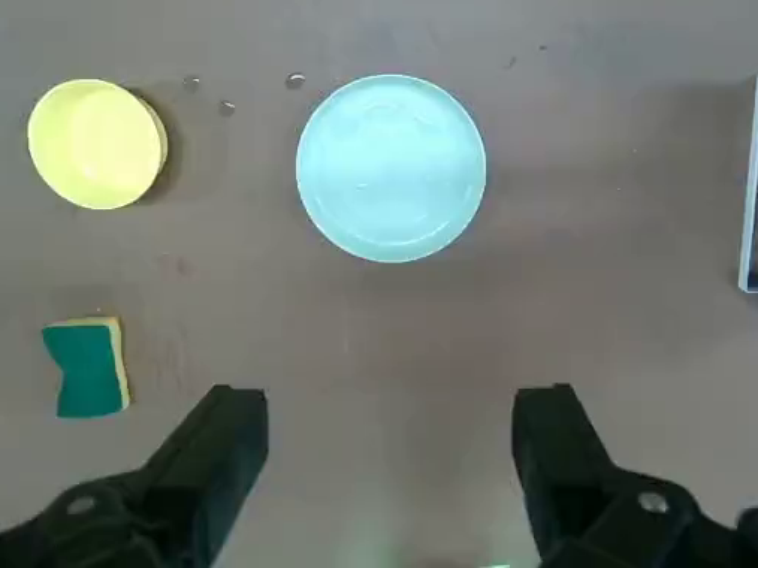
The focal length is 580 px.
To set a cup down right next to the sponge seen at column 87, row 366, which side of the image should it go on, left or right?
Left
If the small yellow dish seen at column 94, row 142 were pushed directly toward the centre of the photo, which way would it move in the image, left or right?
Right
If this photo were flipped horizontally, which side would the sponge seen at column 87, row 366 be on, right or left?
Right
